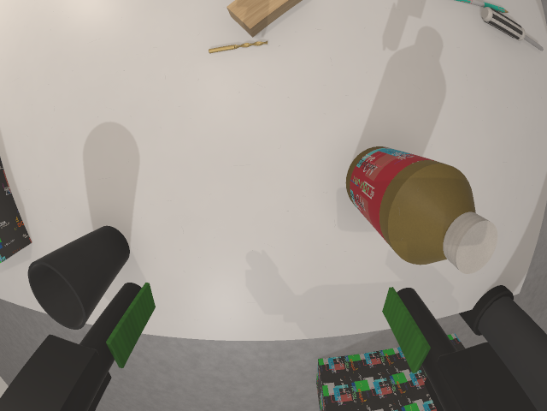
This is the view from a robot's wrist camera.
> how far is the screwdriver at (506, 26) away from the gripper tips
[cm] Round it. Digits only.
38
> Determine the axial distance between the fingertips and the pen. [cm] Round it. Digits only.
15
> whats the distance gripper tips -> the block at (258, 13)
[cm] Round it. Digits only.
22
